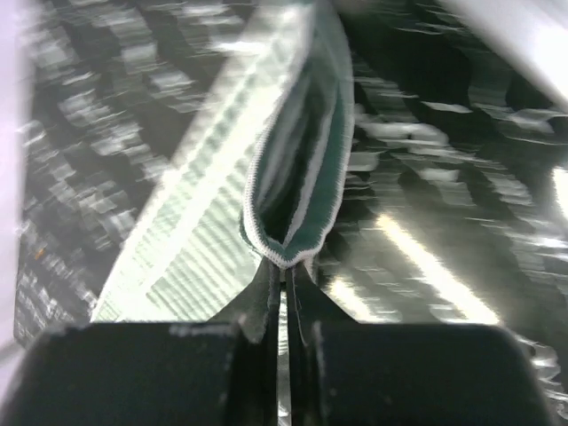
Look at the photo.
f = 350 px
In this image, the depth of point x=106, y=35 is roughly 310 mm.
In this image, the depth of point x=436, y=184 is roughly 216 mm.
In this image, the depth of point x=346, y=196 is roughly 251 mm.
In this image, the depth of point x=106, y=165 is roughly 387 mm.
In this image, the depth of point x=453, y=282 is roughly 235 mm.
